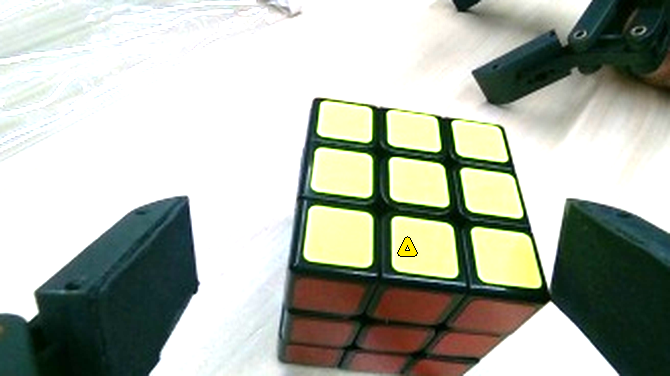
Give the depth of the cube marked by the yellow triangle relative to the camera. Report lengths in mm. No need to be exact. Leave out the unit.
87
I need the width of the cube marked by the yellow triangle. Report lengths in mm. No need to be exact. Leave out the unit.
50
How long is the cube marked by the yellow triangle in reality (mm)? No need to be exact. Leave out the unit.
75
